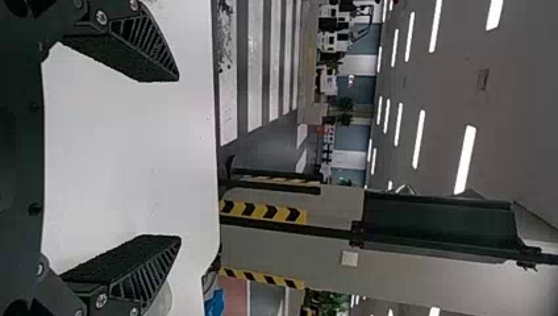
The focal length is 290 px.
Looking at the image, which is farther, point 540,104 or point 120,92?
point 540,104

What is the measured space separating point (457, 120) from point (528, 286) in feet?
8.79

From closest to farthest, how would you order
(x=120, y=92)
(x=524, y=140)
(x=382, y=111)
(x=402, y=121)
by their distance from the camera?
1. (x=120, y=92)
2. (x=524, y=140)
3. (x=402, y=121)
4. (x=382, y=111)

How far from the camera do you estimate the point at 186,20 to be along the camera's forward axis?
46.7cm

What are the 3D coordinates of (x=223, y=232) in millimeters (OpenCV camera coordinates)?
(-530, 663, 2505)

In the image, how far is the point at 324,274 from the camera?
2.39 metres

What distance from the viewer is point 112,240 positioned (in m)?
0.35

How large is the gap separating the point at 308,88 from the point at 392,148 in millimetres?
3535

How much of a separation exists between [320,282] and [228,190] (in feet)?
3.73

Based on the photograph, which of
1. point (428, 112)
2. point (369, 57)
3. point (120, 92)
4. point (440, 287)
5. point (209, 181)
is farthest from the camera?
point (369, 57)

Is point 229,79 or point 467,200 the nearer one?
point 467,200

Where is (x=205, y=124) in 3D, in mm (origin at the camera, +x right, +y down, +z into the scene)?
(-153, -64, 565)

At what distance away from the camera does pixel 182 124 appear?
48.4cm

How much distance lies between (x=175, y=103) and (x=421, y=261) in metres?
2.34

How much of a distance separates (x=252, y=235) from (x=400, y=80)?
307.95 inches

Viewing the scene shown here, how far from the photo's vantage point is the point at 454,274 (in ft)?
7.18

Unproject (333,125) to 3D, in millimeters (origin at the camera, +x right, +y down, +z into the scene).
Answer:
(2590, -1607, 14798)

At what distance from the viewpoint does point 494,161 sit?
10.182ft

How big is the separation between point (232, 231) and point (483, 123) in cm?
318.4

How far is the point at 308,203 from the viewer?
2542mm

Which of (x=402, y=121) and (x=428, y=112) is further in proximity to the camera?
(x=402, y=121)

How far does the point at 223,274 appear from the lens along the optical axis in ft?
8.52

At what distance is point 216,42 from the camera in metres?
2.22
